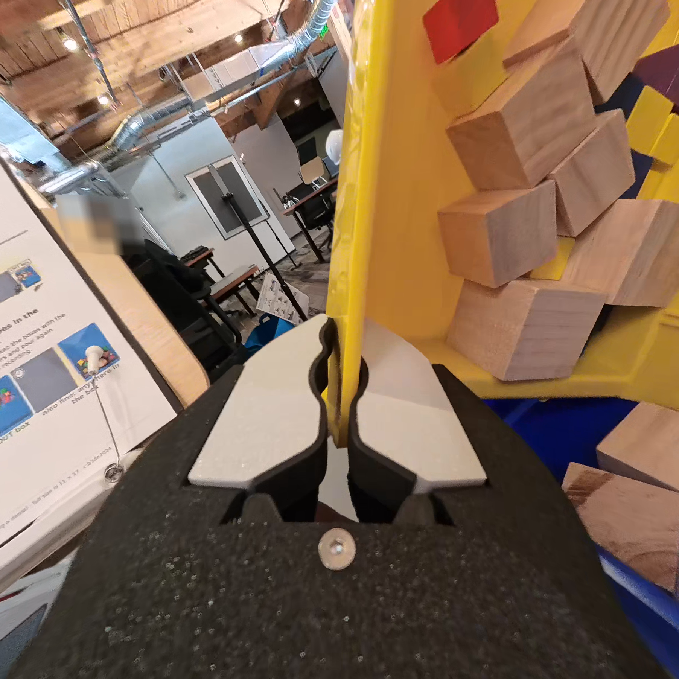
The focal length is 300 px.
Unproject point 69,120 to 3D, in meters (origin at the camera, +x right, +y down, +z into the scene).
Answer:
(-3.714, -3.011, 4.182)

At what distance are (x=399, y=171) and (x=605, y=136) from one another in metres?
0.094

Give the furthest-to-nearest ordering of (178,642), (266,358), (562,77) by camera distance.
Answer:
(562,77) > (266,358) > (178,642)

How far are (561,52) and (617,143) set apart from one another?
5.2 cm

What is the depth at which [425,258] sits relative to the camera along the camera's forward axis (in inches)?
6.71

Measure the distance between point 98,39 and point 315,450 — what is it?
223.70 inches

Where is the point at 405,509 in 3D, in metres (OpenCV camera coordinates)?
(0.013, 0.032, 0.057)

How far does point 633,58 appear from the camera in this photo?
0.131m

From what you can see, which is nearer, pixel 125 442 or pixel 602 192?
pixel 602 192

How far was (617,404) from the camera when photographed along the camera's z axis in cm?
19.0

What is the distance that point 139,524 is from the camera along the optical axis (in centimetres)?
5.6

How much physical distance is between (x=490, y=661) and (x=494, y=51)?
210mm

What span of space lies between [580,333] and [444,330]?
0.226ft

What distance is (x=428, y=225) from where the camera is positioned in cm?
16.4

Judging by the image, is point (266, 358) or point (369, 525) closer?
point (369, 525)

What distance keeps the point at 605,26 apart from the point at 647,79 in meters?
0.067

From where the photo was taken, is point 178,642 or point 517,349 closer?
point 178,642

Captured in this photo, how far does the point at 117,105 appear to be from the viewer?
12.587 feet

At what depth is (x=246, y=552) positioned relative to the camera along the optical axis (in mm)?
49

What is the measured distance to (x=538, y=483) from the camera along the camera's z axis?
0.204 feet

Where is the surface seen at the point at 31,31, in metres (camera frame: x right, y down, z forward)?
(-2.595, -2.590, 2.559)

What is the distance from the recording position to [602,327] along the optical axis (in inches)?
7.62

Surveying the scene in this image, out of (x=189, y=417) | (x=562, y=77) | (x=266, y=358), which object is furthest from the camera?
(x=562, y=77)
